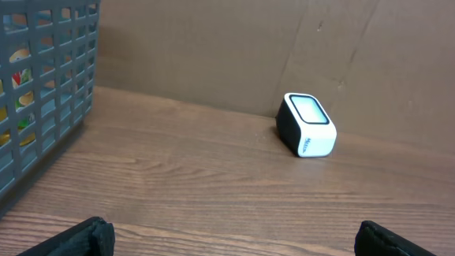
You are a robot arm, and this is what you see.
TCP lateral offset to the scanner located at (306,124): 0.142 m to the right
the scanner located at (306,124) camera distance: 0.485 m
